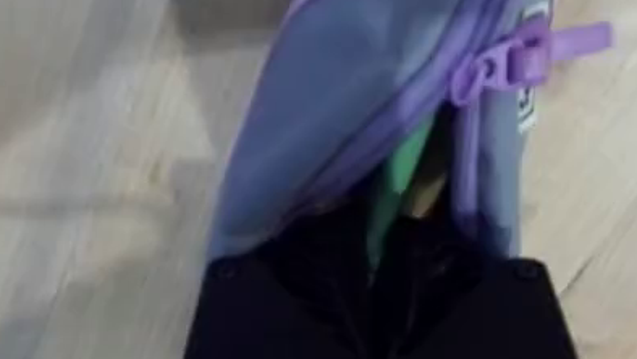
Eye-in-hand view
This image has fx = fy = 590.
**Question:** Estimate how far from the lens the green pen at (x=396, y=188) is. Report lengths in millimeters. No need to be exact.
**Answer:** ~172 mm

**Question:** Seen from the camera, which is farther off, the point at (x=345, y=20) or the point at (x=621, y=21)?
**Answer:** the point at (x=621, y=21)

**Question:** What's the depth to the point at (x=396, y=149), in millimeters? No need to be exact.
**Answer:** ~178 mm

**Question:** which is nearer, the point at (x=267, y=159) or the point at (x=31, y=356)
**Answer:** the point at (x=267, y=159)

